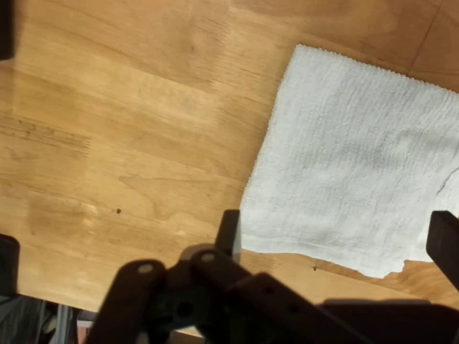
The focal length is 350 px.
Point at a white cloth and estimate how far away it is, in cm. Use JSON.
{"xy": [377, 139], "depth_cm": 34.2}
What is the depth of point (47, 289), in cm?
42.2
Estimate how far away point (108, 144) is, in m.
0.347
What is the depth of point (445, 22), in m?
0.307
